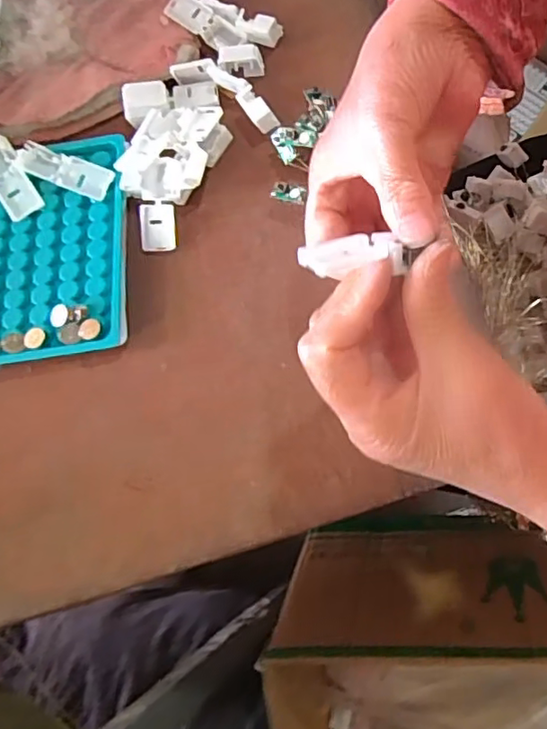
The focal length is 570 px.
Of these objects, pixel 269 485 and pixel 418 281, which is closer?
pixel 418 281

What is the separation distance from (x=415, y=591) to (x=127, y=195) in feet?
1.40

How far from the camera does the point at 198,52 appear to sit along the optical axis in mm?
362

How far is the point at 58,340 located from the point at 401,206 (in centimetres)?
22.6

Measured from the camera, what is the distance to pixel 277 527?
322 millimetres

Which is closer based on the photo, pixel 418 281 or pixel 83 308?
pixel 418 281

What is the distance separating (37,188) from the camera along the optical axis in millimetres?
378

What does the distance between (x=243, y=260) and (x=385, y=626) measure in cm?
36.1

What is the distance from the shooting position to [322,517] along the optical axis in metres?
0.31

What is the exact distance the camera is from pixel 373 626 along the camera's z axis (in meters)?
0.54

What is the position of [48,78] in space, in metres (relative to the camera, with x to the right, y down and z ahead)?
(-0.137, -0.192, 0.388)

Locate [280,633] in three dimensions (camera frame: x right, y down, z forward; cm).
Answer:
(2.2, 21.6, 55.7)

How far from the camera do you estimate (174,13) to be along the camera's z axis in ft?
1.19

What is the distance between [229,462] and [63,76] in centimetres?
26.6

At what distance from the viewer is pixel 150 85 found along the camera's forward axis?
14.11 inches

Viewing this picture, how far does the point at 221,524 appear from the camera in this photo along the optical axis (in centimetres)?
33.3

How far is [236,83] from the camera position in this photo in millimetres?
342

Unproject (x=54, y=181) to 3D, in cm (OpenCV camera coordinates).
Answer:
(-12.1, -11.7, 36.9)

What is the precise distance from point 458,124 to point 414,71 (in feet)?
0.15

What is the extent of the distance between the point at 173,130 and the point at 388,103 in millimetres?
188
